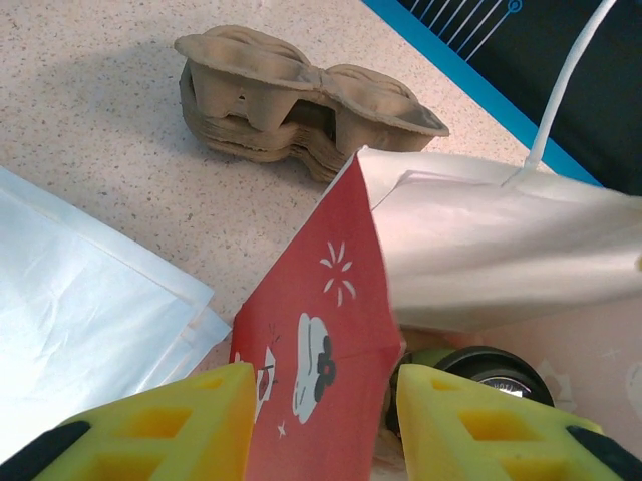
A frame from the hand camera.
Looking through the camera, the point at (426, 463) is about 69 millimeters away.
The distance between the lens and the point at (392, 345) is 88 millimeters.
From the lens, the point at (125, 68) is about 387 millimeters away.
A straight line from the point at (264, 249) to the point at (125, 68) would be 230 millimeters long.
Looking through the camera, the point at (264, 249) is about 369 millimeters away.
